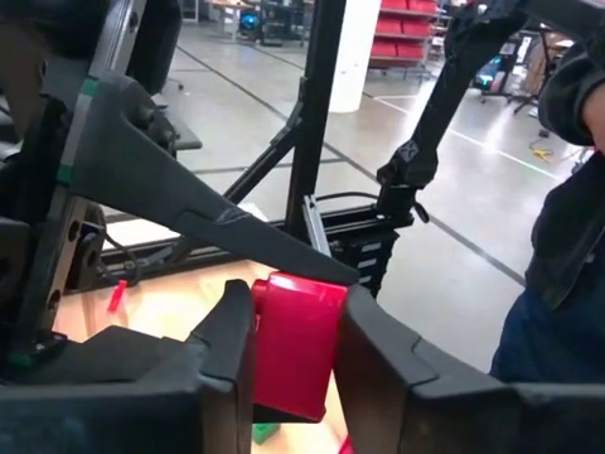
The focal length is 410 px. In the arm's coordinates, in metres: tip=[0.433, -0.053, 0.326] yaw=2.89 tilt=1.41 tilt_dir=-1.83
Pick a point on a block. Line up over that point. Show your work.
Block: at (293, 343)
Where the gripper would land: (297, 302)
Offset right in the picture ≈ -0.002 m
Offset up in the picture ≈ -0.016 m
Picture right, in the arm's axes = (cos(yaw), sin(yaw)) = (cos(2.89), sin(2.89)) = (-0.969, 0.249)
Picture up, in the arm's axes = (-sin(yaw), cos(yaw)) = (-0.249, -0.969)
Move = offset right · picture right + offset up · picture up = -0.002 · (-0.969, 0.249) + (-0.016) · (-0.249, -0.969) = (0.006, 0.015) m
Goal = tip + move = (0.433, -0.053) + (0.006, 0.015) = (0.439, -0.038) m
Length of the move = √(0.006² + 0.015²) = 0.016 m
Lined up to begin with (within 0.02 m)? 0.016 < 0.02, so yes
